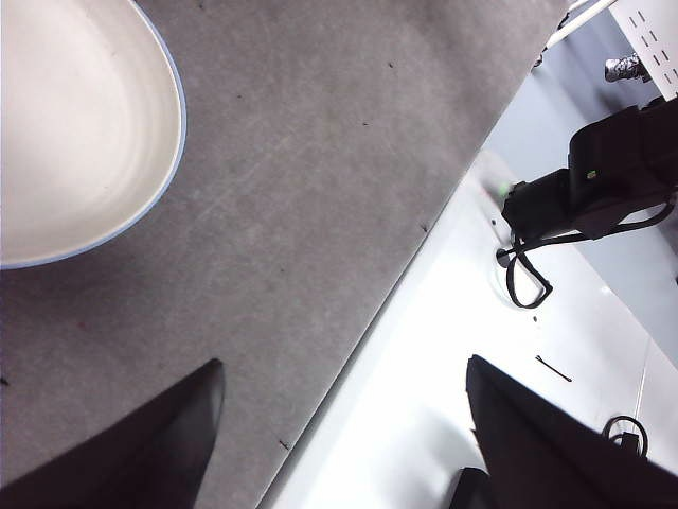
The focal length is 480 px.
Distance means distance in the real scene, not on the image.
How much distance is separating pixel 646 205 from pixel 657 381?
31.7cm

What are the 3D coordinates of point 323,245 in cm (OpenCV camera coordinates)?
(-1.8, -0.7, 36.5)

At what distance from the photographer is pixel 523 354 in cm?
46.9

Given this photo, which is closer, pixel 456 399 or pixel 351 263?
pixel 351 263

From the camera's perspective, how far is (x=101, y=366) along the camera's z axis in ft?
0.86

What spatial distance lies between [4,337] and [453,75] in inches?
18.07

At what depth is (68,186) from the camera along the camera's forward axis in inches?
10.29

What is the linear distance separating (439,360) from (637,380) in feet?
1.07

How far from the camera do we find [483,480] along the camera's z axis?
39.0cm

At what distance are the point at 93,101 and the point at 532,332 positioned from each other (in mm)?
425

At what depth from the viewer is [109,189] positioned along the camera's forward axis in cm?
26.7

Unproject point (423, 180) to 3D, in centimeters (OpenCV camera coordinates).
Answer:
(7.1, -6.9, 44.6)

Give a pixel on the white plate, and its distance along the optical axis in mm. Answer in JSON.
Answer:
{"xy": [73, 116], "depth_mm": 275}

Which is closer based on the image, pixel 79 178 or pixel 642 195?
pixel 79 178

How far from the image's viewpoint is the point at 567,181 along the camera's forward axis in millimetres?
457

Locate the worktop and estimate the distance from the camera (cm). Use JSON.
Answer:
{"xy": [319, 160], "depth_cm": 38.3}

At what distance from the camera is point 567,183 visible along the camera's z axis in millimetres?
456

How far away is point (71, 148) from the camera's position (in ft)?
0.88

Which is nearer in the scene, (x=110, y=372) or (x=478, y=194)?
(x=110, y=372)
